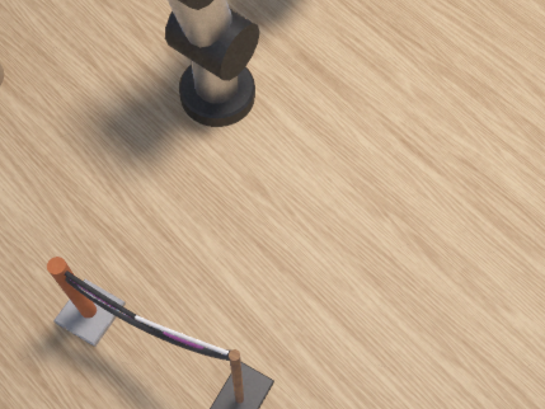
Operator: what's the real distance the surface at x=352, y=362 to the surface at x=507, y=56
(in cm) Answer in JSON.
Robot: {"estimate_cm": 64.9}
Operator: If I'm looking through this camera, how far away is the surface at x=352, y=362 (cm)? Answer in JSON.
Robot: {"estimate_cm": 103.4}
Operator: What's the z-distance of the surface at x=228, y=121 from the camera (cm)? Answer in JSON.
Robot: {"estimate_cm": 118.7}
Operator: I want to know how far the surface at x=89, y=274 is from the surface at x=228, y=121. (in cm) Answer in JSON.
Robot: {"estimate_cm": 33.4}
Operator: Let me know the depth of the surface at x=128, y=366. (in cm) Answer in JSON.
Robot: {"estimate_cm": 102.7}
Operator: the surface at x=507, y=56 or the surface at x=90, y=255 nearer to camera
Answer in JSON.
Robot: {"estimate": "surface at x=90, y=255"}
Operator: So how far away from us is the surface at x=89, y=274 in this picture (cm)? Answer in JSON.
Robot: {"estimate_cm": 108.5}
